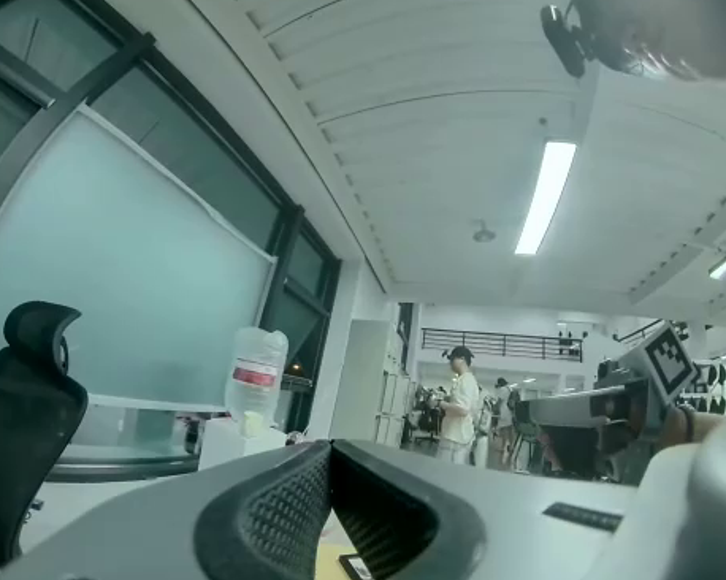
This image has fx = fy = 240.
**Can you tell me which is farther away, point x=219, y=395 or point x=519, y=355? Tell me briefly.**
Point x=519, y=355 is further away.

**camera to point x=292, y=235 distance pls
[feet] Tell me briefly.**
Somewhere near 6.5 ft.

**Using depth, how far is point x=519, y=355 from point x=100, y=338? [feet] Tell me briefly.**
Roughly 24.6 ft in a straight line.

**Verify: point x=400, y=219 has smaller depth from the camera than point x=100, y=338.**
no

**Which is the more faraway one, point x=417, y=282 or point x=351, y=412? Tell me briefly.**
That would be point x=417, y=282.

